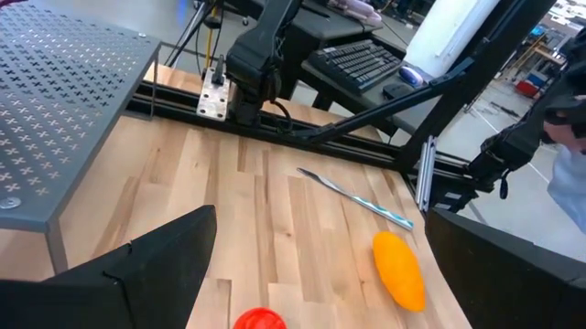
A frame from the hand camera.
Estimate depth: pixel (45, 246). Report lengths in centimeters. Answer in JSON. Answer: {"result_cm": 29.3}
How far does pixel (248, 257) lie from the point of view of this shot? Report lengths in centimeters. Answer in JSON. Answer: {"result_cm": 37.0}
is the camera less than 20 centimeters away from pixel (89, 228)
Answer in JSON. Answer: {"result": false}
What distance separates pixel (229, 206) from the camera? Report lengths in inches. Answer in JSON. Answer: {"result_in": 16.3}
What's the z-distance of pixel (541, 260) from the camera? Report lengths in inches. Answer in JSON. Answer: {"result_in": 2.6}
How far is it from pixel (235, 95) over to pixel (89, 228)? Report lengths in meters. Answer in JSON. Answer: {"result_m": 0.295}
